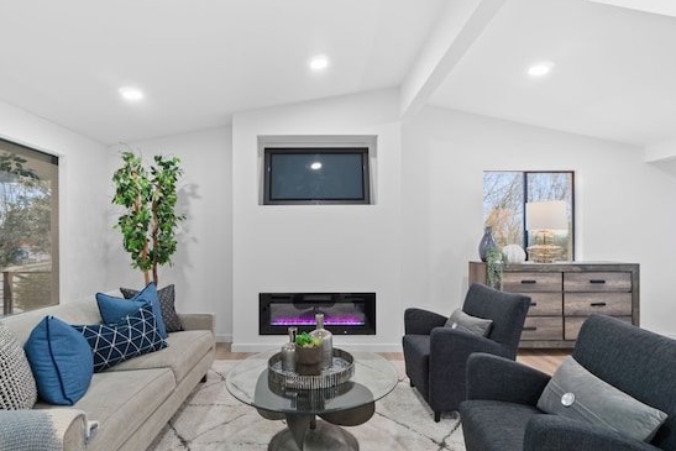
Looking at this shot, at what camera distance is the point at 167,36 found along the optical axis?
245cm

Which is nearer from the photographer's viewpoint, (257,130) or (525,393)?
(525,393)

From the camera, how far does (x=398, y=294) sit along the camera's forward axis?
406 centimetres

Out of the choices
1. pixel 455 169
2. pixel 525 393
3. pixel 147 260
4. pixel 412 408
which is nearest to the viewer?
pixel 525 393

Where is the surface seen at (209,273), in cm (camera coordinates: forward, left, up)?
(434, 155, -58)

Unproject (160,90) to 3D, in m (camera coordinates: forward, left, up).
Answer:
(3.22, 1.57, 1.18)

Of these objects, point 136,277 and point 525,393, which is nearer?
point 525,393

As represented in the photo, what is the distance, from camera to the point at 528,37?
115 inches

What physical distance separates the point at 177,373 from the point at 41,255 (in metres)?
2.15

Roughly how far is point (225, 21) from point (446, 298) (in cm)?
358

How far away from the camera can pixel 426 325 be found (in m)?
3.10

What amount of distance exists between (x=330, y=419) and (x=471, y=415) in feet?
2.47

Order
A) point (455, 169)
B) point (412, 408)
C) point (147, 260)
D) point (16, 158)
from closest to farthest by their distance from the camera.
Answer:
point (412, 408) → point (16, 158) → point (147, 260) → point (455, 169)

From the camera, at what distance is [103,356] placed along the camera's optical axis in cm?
212

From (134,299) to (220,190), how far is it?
1968 millimetres

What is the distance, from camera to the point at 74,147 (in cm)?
370

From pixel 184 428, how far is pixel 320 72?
3.06m

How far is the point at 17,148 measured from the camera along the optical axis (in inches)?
122

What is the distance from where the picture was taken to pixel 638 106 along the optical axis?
3712mm

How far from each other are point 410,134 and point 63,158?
3.75 meters

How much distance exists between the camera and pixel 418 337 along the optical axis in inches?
116

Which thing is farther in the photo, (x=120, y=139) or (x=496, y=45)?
(x=120, y=139)

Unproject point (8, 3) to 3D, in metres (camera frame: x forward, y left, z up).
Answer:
(1.86, 1.71, 1.15)
